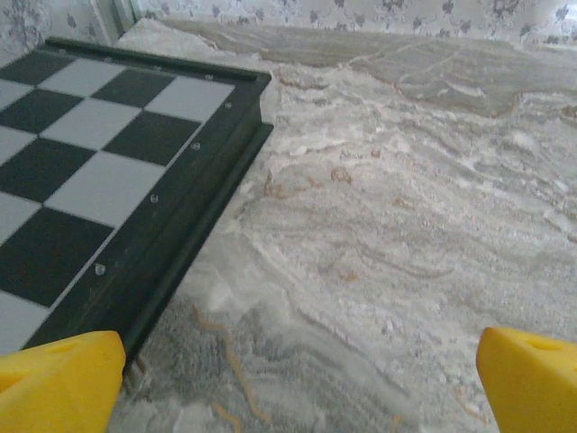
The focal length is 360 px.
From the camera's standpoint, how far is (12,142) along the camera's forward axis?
18.8cm

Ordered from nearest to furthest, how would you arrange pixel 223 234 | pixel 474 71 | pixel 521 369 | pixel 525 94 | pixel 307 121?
pixel 521 369 → pixel 223 234 → pixel 307 121 → pixel 525 94 → pixel 474 71

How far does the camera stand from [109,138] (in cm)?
19.1

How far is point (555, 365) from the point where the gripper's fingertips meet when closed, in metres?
0.06

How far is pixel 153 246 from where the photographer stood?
152mm

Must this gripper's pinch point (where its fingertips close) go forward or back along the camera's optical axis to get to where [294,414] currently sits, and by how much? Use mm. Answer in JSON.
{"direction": "forward", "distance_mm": 50}

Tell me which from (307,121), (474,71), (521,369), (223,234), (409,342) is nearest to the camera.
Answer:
(521,369)

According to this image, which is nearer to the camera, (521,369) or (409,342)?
(521,369)

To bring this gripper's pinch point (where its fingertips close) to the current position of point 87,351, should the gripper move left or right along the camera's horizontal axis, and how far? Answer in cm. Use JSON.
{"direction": "left", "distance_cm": 4.8}

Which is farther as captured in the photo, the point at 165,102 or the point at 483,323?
the point at 165,102

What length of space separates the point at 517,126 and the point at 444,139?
0.06 m

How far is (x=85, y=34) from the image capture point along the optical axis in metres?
0.38

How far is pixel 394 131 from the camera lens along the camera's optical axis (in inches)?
10.30

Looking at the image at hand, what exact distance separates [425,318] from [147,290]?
0.427 feet

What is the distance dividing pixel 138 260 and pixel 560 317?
19.6 cm

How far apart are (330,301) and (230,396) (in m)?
0.06

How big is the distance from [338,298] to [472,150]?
6.05 inches

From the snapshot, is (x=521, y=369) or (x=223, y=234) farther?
(x=223, y=234)

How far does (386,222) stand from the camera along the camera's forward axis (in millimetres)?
206

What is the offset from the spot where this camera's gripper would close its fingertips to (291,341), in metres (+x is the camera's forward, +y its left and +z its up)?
(0.069, 0.002, -0.022)

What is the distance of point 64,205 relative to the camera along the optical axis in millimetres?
160

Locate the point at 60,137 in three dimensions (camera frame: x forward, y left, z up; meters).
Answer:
(0.191, 0.127, 0.043)

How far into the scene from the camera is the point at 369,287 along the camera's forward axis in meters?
0.18

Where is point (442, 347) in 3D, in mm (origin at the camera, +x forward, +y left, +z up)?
(160, -68, -59)

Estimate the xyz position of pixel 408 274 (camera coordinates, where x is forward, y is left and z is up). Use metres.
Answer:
(0.184, -0.060, -0.030)

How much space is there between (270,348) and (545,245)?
16.1cm

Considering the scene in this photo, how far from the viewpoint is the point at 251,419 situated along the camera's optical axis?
141mm
